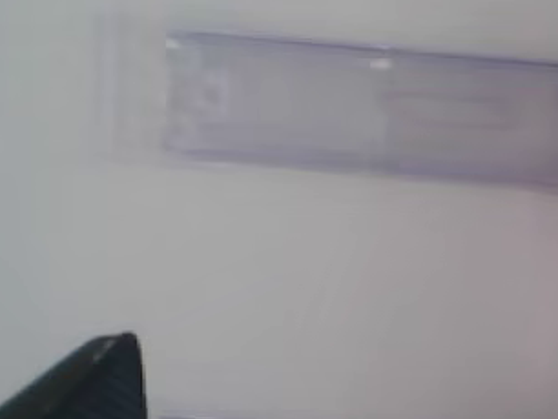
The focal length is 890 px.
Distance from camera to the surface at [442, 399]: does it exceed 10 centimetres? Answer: Yes.
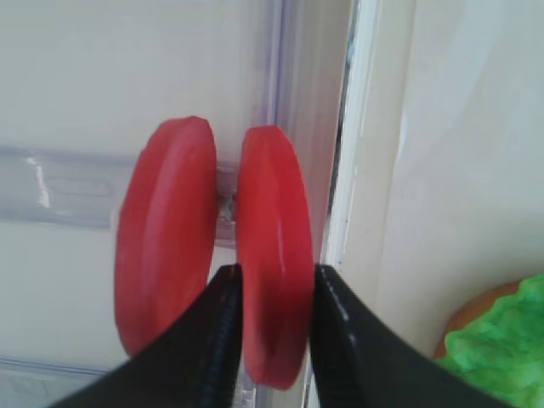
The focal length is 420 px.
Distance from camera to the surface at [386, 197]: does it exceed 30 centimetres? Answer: No.
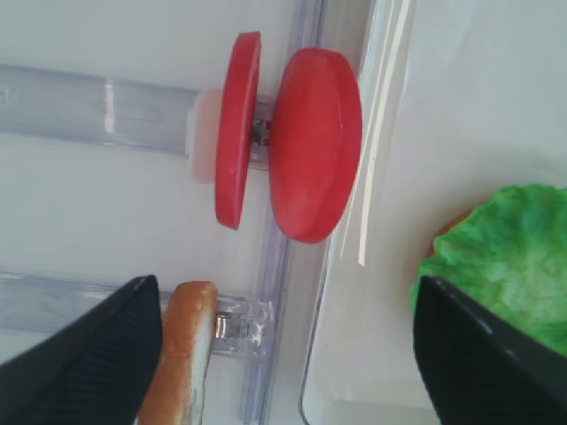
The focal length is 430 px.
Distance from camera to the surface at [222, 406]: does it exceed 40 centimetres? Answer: No.
